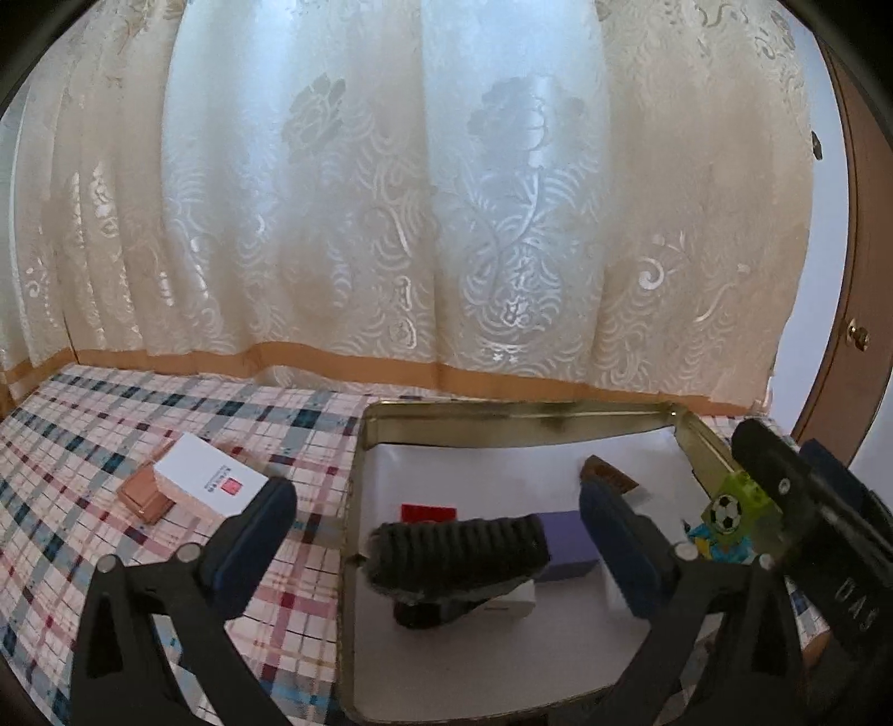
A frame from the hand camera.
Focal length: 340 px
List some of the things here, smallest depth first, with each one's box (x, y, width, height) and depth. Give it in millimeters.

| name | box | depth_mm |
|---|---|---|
| black brush | [363, 515, 186, 113] | 108 |
| white box | [466, 580, 70, 38] | 136 |
| purple box | [535, 510, 65, 72] | 161 |
| white box | [154, 433, 113, 87] | 170 |
| red block | [401, 503, 56, 20] | 176 |
| brown box | [337, 401, 401, 325] | 251 |

